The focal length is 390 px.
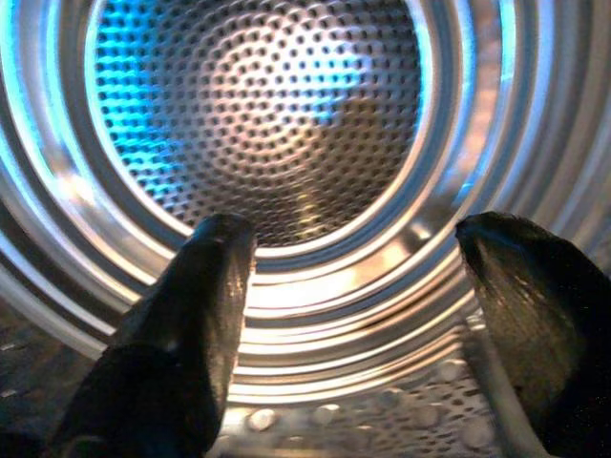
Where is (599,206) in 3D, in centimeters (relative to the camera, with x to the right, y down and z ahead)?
(24.1, -1.5, 31.7)

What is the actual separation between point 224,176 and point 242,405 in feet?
0.759

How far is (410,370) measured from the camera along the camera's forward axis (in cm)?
38.2

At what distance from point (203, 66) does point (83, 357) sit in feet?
0.978

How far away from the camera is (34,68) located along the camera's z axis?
339 millimetres

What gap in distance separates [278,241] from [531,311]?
365 mm

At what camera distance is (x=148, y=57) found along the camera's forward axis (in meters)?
0.365

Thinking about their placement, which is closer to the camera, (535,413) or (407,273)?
(535,413)

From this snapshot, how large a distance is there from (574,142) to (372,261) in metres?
0.205

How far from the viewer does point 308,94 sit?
0.377m

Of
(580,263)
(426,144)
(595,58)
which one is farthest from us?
(426,144)

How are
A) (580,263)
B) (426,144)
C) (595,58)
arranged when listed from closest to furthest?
(580,263) < (595,58) < (426,144)

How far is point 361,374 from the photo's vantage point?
1.278 ft

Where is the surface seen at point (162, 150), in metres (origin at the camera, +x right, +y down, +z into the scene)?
(-0.147, -0.077, 0.398)

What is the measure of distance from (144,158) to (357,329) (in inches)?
11.08

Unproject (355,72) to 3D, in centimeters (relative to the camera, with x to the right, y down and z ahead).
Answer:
(4.7, -14.5, 36.6)

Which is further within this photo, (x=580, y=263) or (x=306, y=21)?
(x=306, y=21)

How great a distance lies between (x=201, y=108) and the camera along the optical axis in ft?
1.268

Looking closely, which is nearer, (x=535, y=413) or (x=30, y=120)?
(x=535, y=413)

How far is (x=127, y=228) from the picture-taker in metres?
0.404

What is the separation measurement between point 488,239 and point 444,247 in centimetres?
30.2

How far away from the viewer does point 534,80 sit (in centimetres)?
31.8

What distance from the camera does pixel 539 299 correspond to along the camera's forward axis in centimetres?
6.6
